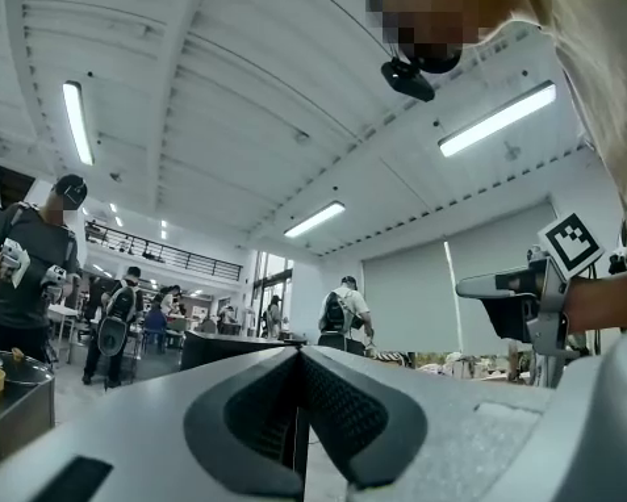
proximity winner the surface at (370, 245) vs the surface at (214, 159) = the surface at (214, 159)
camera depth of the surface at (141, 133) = 1.61 meters
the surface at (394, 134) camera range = 1.66 meters
